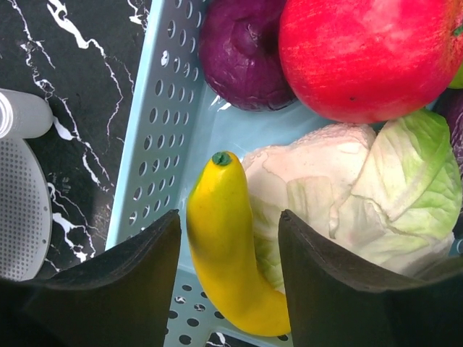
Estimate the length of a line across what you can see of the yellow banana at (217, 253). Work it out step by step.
Real size ≈ 3.2 cm
Endpoints: (192, 262), (253, 242)
Size in the image = sqrt((253 - 192)^2 + (262 - 242)^2) = 64 px
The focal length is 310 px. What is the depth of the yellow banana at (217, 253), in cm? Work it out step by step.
Depth = focal length * real size / size in the image = 310 * 3.2 / 64 = 15.5 cm
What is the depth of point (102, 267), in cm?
8.0
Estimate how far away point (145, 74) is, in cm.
15.0
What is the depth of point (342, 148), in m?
0.15
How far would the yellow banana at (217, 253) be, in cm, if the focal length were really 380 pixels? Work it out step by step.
Depth = focal length * real size / size in the image = 380 * 3.2 / 64 = 19.0 cm
